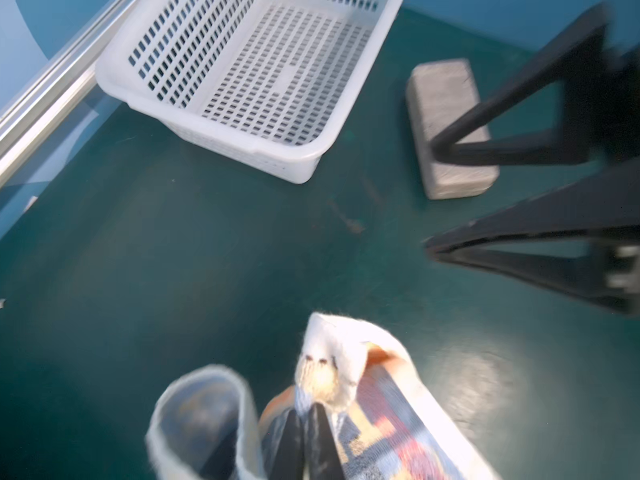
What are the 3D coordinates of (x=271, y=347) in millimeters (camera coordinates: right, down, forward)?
(-53, 107, 276)

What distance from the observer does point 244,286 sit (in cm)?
29.8

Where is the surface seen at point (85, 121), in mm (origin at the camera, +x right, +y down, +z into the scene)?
(-314, -147, 351)

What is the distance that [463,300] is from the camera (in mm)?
296

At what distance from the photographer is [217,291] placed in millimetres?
295

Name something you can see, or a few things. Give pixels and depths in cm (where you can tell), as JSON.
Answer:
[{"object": "grey block", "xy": [445, 120]}, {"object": "white basket", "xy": [257, 83], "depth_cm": 39.0}]

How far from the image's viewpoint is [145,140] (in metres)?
0.36

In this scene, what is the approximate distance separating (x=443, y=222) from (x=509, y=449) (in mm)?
218

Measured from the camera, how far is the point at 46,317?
0.924 ft

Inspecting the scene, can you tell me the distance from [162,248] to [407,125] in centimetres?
34.4

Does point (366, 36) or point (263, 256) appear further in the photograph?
point (366, 36)

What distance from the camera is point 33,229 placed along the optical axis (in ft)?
1.04

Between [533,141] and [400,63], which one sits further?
[400,63]

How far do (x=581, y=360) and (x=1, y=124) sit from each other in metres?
0.64

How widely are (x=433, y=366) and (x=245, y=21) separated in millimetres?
485

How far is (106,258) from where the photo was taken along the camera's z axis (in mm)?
306

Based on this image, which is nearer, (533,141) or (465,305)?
(533,141)

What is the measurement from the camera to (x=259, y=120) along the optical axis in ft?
1.21
